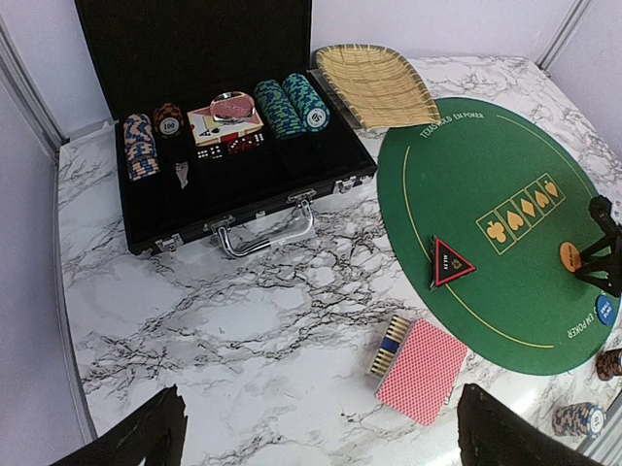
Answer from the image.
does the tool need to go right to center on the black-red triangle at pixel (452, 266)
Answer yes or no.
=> yes
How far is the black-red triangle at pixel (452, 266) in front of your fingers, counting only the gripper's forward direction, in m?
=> 0.251 meters
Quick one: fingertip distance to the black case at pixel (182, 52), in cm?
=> 42.3 centimeters
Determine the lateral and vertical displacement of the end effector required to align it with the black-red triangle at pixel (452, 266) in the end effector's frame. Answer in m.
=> right by 0.156 meters / down by 0.091 meters
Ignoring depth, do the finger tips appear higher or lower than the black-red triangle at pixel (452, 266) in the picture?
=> lower
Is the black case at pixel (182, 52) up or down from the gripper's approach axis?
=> up
